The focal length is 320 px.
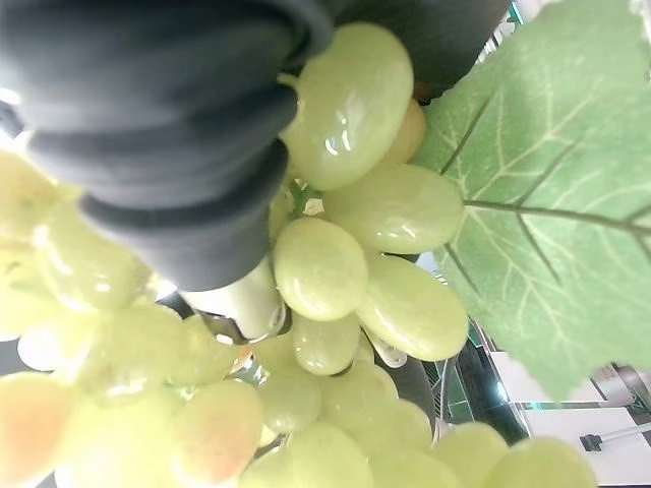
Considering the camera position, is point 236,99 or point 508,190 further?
point 508,190

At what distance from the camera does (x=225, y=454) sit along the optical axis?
7.7 centimetres

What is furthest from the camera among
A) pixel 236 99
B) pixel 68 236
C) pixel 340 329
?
pixel 340 329

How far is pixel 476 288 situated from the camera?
0.102 meters

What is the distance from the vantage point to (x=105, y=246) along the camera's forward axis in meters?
0.070

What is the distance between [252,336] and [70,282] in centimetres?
4.2

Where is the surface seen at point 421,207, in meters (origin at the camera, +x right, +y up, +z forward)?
(0.030, 0.014, 0.086)

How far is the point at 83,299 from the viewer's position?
72 mm

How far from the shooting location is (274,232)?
85mm

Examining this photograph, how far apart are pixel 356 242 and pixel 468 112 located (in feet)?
0.161

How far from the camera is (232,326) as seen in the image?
3.13 inches

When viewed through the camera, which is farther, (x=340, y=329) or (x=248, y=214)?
(x=340, y=329)

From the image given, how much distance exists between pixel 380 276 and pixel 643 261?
0.184 feet

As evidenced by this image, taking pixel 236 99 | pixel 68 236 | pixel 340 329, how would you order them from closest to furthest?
pixel 236 99
pixel 68 236
pixel 340 329

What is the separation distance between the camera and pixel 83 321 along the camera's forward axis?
0.078 meters

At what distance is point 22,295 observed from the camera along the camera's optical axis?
0.075 metres

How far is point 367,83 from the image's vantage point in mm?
68

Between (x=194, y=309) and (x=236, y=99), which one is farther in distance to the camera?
(x=194, y=309)

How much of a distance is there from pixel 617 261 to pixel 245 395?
0.094m

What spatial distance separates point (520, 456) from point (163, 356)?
97 millimetres

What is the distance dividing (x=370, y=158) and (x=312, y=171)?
0.56 inches

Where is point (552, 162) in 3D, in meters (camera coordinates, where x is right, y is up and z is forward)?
(0.059, 0.024, 0.078)

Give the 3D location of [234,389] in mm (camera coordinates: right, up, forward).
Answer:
(-21, -35, 87)
